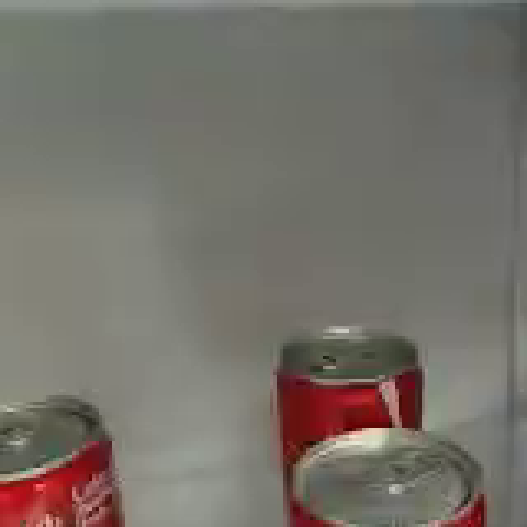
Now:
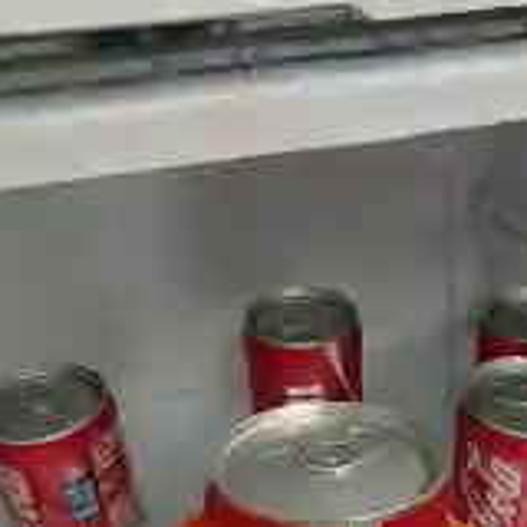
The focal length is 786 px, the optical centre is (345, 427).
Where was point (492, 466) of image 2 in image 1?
out of view
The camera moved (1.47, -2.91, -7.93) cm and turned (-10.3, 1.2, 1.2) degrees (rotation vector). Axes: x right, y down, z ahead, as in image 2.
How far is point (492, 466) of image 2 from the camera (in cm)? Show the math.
Same point in image 1: out of view, so can't triangulate
Depth ≈ 31.8 cm
